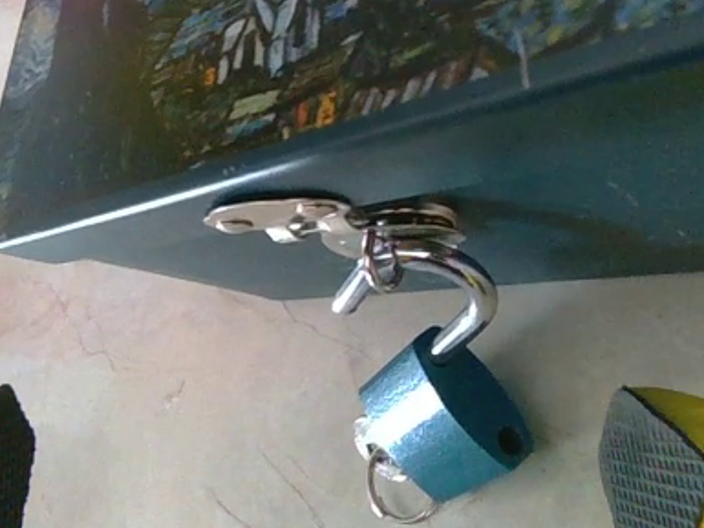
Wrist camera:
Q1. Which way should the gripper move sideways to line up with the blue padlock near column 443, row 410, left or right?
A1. Right.

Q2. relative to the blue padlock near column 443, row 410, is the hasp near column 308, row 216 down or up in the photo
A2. Up.

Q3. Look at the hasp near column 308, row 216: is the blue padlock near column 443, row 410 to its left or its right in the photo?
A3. Right.

